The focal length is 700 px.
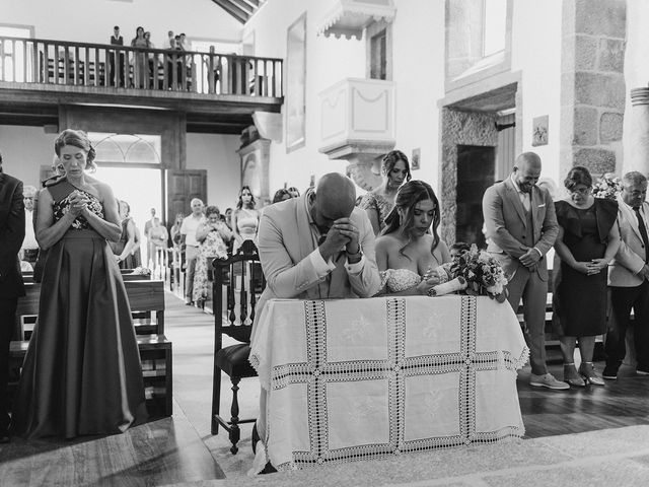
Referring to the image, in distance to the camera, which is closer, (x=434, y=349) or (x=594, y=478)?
(x=594, y=478)

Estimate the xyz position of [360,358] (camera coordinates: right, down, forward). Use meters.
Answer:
(0.14, 0.45, 2.75)

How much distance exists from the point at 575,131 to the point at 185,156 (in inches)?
433

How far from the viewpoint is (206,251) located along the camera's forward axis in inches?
370

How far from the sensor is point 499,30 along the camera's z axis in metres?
8.86

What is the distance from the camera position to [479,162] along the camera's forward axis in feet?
30.0

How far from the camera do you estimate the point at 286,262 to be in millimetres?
2723

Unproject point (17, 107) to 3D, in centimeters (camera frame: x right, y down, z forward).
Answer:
(-666, -296, 1515)

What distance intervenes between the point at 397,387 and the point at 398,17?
26.5 ft

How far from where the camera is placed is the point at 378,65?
10938 millimetres

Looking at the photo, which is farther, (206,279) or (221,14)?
(221,14)

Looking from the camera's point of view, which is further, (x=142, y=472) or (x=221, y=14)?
(x=221, y=14)

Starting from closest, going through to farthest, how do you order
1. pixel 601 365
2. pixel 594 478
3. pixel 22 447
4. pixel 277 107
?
1. pixel 594 478
2. pixel 22 447
3. pixel 601 365
4. pixel 277 107

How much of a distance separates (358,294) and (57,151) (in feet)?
6.28

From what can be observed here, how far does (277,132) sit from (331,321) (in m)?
13.1

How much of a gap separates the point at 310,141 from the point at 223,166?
5751mm

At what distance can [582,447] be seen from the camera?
248cm

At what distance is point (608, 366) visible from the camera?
5.09 metres

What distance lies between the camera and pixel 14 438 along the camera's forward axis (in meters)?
3.63

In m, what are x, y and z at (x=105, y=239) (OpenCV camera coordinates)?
(-1.19, -0.02, 3.79)

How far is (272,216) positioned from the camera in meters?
2.77

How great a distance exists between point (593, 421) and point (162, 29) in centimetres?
1610

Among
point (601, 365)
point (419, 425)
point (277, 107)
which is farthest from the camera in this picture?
point (277, 107)
